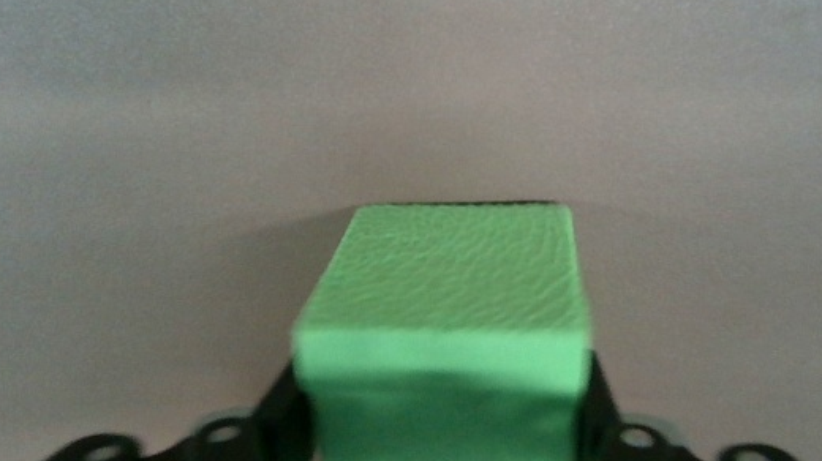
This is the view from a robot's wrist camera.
| the green block seen at x=444, y=302 vert. offset from the tool axis, wrist cam | up: 4 centimeters |
